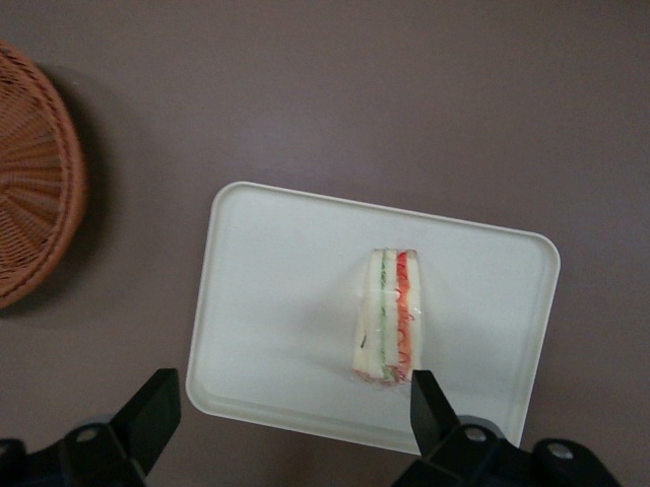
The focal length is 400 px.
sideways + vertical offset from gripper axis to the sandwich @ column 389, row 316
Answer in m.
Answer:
Right 0.071 m, then down 0.044 m
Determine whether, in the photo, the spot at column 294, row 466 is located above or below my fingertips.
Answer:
Below
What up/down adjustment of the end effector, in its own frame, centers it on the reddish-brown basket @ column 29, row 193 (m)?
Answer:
Up 0.068 m
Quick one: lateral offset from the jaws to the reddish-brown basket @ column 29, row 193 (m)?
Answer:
Left 0.308 m
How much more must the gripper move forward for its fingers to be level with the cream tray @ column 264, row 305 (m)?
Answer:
0.266 m
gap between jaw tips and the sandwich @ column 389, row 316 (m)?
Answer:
0.217 m
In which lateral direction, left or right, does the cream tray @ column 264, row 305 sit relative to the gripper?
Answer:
Left
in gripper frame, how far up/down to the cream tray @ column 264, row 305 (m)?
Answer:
Down 0.055 m
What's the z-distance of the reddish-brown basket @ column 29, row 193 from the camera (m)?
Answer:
0.423 m
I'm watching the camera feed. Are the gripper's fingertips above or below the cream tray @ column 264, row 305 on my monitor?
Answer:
Below
